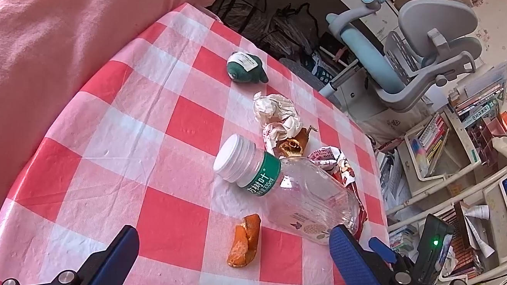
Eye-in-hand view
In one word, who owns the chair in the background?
Unknown
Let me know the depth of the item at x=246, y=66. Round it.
29 cm
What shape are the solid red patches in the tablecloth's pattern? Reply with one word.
Square
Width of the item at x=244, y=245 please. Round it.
2 cm
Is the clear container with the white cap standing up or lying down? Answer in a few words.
Lying on its side
